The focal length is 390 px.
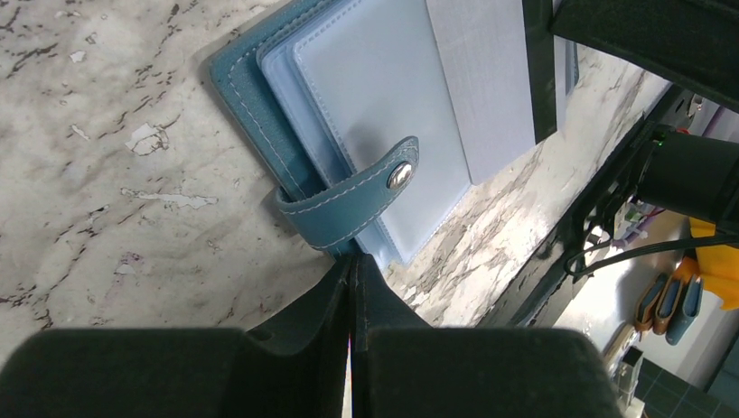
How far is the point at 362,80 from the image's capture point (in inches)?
4.51

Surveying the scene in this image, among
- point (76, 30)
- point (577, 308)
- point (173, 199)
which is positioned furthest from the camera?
point (577, 308)

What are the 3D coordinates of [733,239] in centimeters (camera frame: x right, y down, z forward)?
(26.3, 2.2, 27.8)

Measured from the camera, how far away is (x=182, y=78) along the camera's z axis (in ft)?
0.312

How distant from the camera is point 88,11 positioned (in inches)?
3.14

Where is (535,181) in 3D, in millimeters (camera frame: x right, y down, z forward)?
(100, -17, 234)

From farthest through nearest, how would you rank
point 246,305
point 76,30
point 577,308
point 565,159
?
point 577,308 → point 565,159 → point 246,305 → point 76,30

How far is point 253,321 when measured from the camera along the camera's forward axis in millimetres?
136

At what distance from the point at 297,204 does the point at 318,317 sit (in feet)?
0.128

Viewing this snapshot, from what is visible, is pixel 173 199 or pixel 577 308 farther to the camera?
pixel 577 308

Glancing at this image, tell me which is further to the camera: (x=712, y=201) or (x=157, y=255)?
(x=712, y=201)

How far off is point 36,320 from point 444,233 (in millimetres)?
153

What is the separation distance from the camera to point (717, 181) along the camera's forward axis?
0.917 feet

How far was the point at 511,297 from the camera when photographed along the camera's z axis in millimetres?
277

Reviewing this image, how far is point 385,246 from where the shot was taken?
14.8cm

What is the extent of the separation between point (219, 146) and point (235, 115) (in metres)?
0.011

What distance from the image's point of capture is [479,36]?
135 mm

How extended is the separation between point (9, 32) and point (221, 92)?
39 mm

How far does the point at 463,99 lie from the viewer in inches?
5.71

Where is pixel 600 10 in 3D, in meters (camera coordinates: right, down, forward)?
(0.080, -0.069, 0.134)

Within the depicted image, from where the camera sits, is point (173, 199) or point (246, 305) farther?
point (246, 305)

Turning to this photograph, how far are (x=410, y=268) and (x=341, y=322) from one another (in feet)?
0.273
